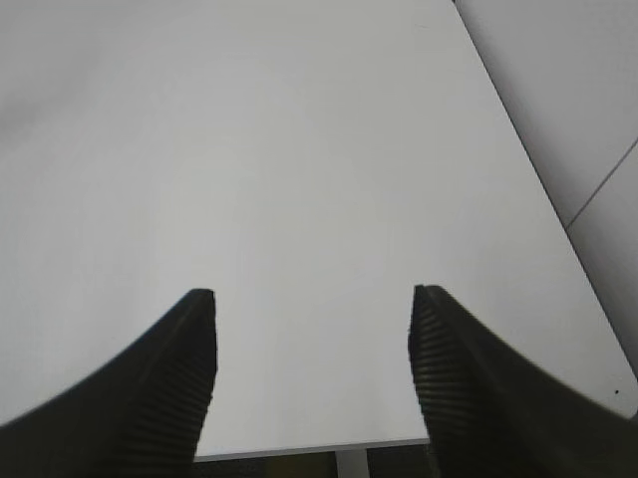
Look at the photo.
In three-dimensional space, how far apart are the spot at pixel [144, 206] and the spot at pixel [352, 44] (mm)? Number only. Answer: 328
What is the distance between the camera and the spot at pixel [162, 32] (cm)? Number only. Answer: 57.9
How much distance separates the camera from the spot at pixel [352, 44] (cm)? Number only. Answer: 59.9
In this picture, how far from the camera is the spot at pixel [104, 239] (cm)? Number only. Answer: 40.6
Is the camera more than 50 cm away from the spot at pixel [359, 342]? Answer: no
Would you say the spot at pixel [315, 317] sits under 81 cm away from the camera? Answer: yes
